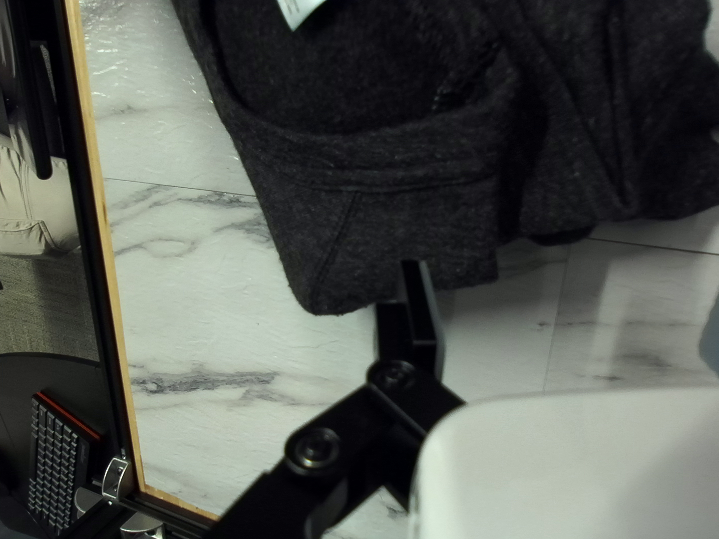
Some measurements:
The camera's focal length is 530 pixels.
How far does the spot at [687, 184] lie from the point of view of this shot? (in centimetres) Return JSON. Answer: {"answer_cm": 20.6}
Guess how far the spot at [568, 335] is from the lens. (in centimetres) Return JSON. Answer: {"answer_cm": 27.2}
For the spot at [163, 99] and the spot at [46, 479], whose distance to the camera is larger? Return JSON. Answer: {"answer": "spot at [46, 479]"}
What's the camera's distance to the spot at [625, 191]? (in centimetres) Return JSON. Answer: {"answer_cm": 17.7}
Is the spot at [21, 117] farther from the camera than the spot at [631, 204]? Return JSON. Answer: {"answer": true}
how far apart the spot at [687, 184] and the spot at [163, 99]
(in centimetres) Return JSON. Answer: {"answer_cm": 28.4}
